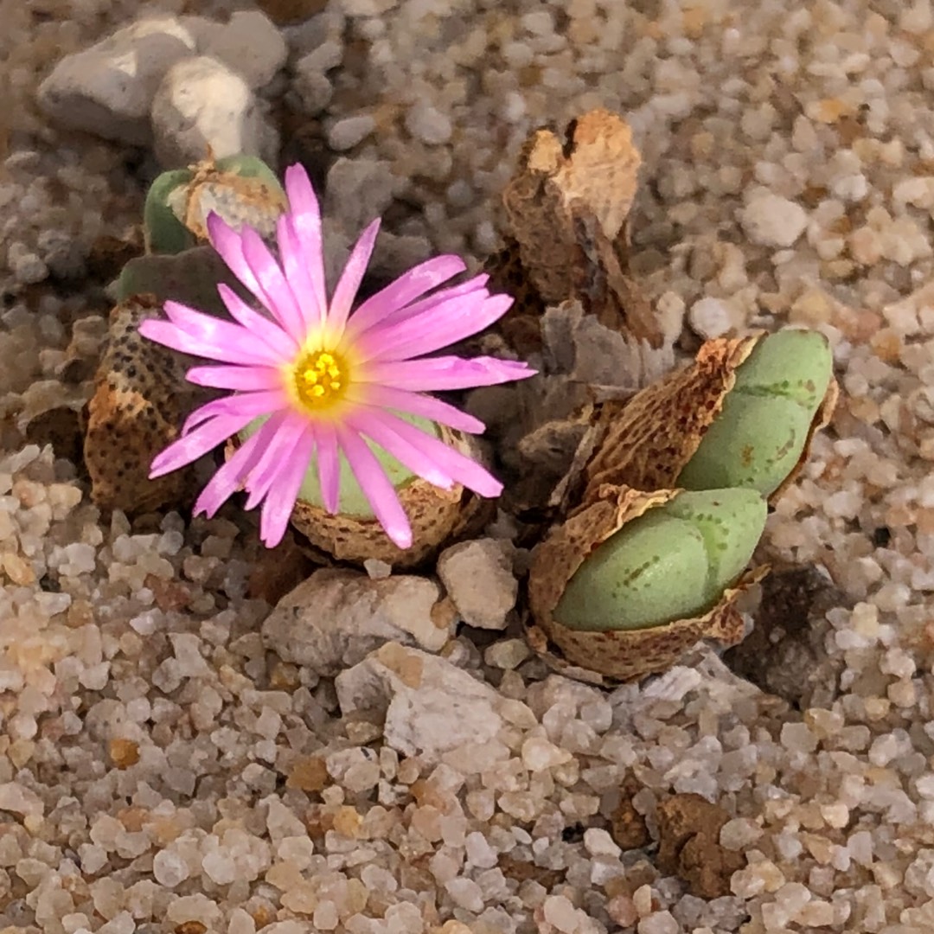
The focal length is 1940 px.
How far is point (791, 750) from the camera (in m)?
0.106
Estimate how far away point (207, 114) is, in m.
0.127
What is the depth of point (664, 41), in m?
0.135
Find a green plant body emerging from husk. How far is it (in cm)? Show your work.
Position in the image: (666, 563)
Edge pixels: (558, 621), (765, 505)
Size in the image = sqrt((765 - 558)^2 + (621 - 505)^2) = 237 px
True size: about 1.2 cm
Distance from the camera = focal length * true size / size in the image = 1940 * 1.2 / 237 = 9.8 cm
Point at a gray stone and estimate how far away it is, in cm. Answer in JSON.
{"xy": [352, 618], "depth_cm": 10.6}
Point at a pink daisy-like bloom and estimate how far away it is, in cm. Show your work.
Position in the image: (329, 373)
Edge pixels: (142, 334), (528, 375)
Size in the image = sqrt((528 - 142)^2 + (375 - 334)^2) = 388 px
True size: about 1.8 cm
Distance from the camera = focal length * true size / size in the image = 1940 * 1.8 / 388 = 9.0 cm
